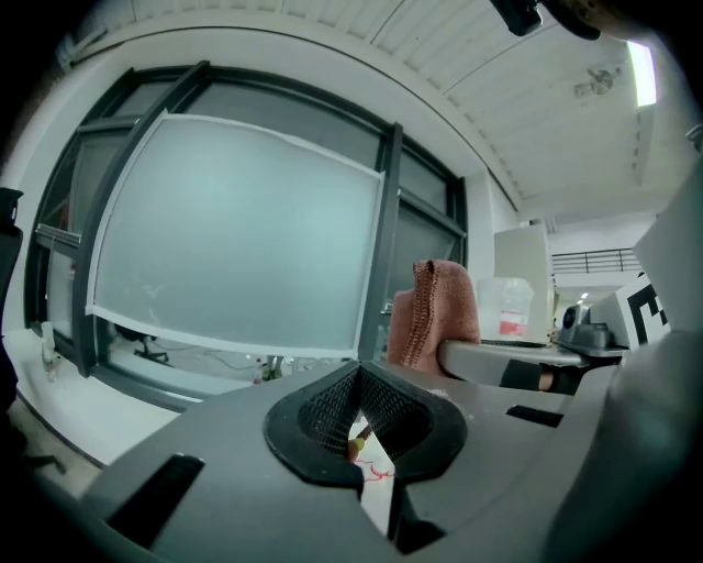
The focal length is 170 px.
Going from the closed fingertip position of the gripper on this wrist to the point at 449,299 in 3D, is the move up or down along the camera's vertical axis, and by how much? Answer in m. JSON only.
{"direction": "up", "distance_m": 0.039}

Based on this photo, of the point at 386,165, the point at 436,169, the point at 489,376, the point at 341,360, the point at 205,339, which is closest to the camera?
the point at 489,376

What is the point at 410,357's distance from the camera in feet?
0.380

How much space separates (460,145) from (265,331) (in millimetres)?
2152

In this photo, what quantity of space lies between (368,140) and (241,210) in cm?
113.9

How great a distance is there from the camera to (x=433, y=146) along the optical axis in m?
1.231

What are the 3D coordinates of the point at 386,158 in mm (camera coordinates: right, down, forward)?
(234, -912, 1063)

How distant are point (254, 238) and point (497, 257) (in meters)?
1.775

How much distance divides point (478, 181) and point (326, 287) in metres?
1.881

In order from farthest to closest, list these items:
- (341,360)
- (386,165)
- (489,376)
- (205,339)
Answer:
(386,165), (341,360), (205,339), (489,376)

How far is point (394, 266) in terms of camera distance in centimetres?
112.3

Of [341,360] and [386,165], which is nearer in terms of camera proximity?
[341,360]

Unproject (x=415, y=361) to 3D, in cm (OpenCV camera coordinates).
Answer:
(4.6, 6.1, 11.4)

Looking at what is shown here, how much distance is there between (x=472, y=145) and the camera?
3.689ft

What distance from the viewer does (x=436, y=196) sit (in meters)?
1.474

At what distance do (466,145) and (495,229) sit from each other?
2.782 feet

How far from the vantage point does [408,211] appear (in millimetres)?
1121

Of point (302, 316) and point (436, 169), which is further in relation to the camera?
point (436, 169)

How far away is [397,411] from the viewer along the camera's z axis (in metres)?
0.069

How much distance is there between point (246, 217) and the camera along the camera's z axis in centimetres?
71.9

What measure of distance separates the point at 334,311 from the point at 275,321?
1.065ft

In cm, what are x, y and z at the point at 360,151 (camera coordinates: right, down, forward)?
(4.8, -100.4, 108.9)

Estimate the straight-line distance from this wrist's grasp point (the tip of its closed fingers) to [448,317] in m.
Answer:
0.070

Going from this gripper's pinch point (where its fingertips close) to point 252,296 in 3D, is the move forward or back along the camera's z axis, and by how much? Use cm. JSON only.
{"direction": "forward", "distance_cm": 62.5}

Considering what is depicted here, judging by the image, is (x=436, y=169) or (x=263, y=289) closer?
(x=263, y=289)

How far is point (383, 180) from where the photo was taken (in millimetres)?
1038

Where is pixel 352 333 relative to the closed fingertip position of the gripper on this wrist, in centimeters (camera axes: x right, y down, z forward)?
(-2.3, 26.5, 86.4)
